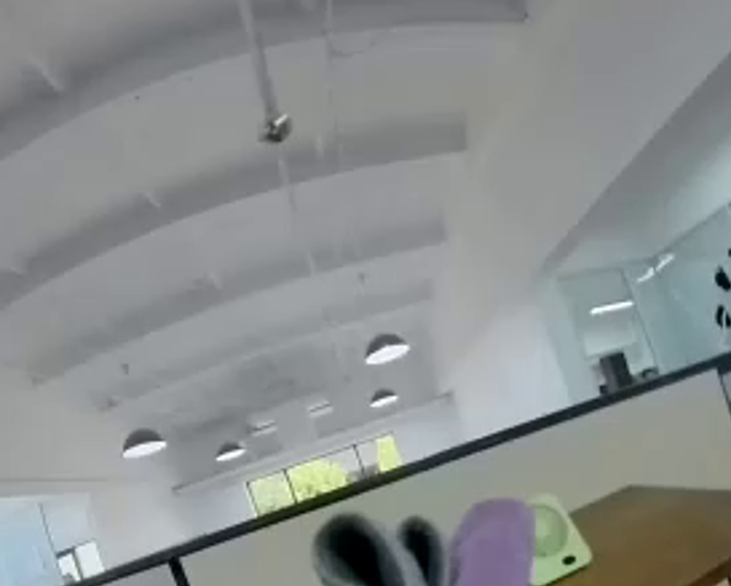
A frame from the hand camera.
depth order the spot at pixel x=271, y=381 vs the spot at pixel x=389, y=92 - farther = the spot at pixel x=271, y=381
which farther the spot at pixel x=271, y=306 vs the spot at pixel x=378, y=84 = the spot at pixel x=271, y=306
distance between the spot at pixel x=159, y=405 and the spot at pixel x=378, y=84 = 5.1 metres
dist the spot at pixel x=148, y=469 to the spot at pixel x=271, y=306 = 3.4 metres
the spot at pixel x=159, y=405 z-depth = 5.9 metres
